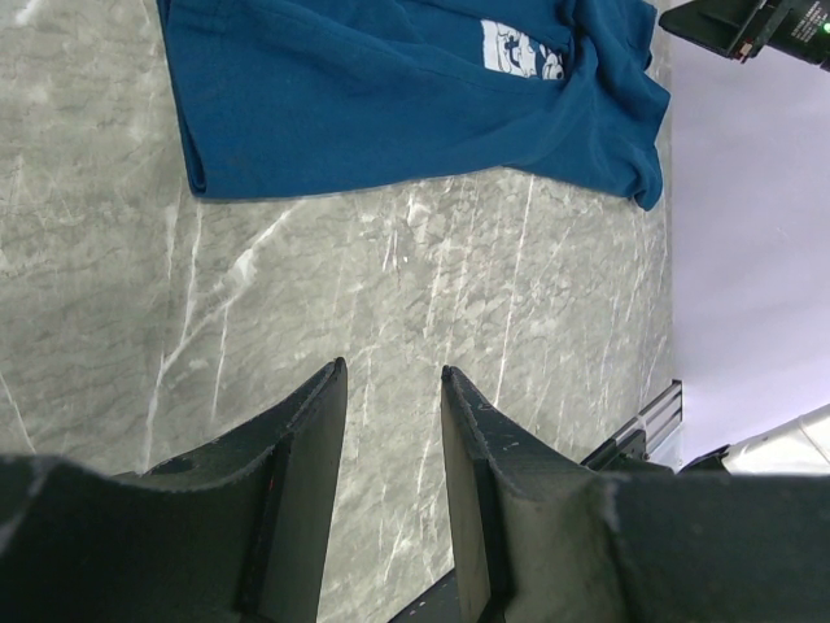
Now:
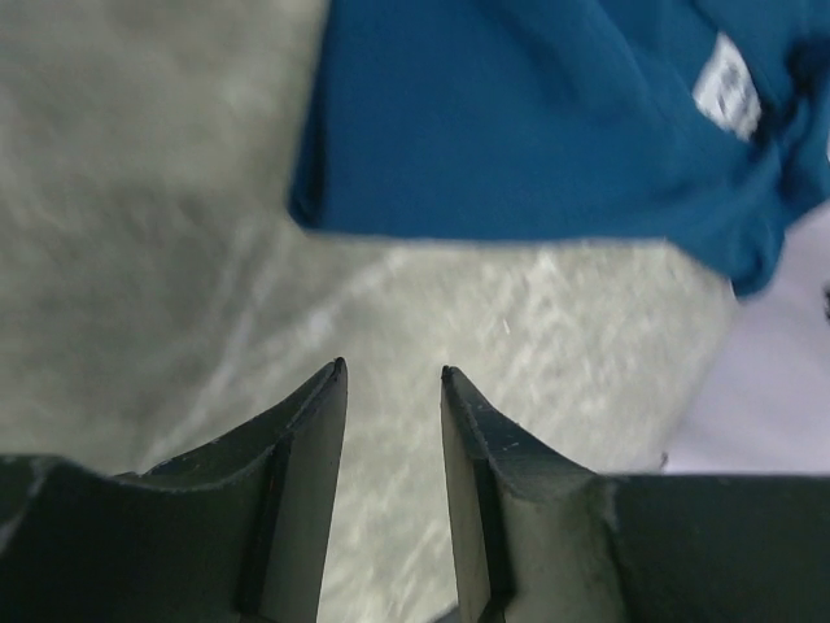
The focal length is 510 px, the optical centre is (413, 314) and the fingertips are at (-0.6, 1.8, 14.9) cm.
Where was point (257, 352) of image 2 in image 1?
[208, 291]
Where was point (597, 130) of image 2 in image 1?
[398, 101]
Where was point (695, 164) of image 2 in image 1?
[507, 104]
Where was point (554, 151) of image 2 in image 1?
[369, 122]
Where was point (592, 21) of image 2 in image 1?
[332, 31]
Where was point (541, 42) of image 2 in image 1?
[311, 55]
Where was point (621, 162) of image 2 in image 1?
[436, 119]
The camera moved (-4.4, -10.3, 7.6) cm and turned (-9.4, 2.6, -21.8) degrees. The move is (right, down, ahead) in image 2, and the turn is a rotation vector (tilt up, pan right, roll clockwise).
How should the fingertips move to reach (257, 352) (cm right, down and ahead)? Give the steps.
Same point in image 1: (208, 291)
Lens distortion: small
Corrected for the turn = (208, 291) rotated by (9.4, -2.6, 21.8) degrees = (214, 123)
Disparity in y = 123 − 352 = -229 px
Pixels from centre = 123 − 314 = -191 px
Depth = (focal length × move down − pixels from centre × move ahead) / disparity = (510 × (-10.3) − (-191) × 7.6) / (-229) = (-5253 − (-1451.6)) / (-229) = -3801.4 / (-229) = 16.6 cm
Right of the camera = (x − centre x) × depth / focal length = (257 − 413) × 16.6 / 510 = -5.1 cm
Down from the camera = (y − centre y) × depth / focal length = (352 − 314) × 16.6 / 510 = 1.2 cm
From the fingertips = (right, down, depth) − fingertips = (-5.1, 1.2, 16.6) − (-0.6, 1.8, 14.9) = (-4.5, -0.6, 1.7) cm
Would the fingertips close on that exact spot? maybe
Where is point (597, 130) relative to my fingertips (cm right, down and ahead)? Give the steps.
Same point in image 1: (398, 101)
Lens distortion: small
Corrected for the turn = (398, 101) rotated by (9.4, -2.6, 21.8) degrees = (477, 3)
Disparity in y = 3 − 130 = -127 px
Pixels from centre = 3 − 314 = -311 px
Depth = (focal length × move down − pixels from centre × move ahead) / disparity = (510 × (-10.3) − (-311) × 7.6) / (-127) = (-5253 − (-2363.6)) / (-127) = -2889.4 / (-127) = 22.8 cm
Right of the camera = (x − centre x) × depth / focal length = (597 − 413) × 22.8 / 510 = 8.2 cm
Down from the camera = (y − centre y) × depth / focal length = (130 − 314) × 22.8 / 510 = -8.2 cm
From the fingertips = (right, down, depth) − fingertips = (8.2, -8.2, 22.8) − (-0.6, 1.8, 14.9) = (8.8, -10.0, 7.9) cm
Would the fingertips close on that exact spot? no
